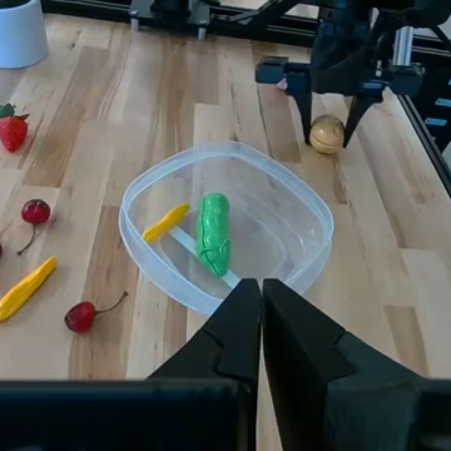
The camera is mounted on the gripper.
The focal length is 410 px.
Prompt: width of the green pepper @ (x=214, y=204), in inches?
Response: 1.1 in

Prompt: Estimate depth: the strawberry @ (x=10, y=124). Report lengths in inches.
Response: 16.6 in

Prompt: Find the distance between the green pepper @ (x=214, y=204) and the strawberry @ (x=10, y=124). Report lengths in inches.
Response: 9.2 in

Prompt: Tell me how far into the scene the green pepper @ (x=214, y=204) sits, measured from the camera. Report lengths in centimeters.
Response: 39.2 cm

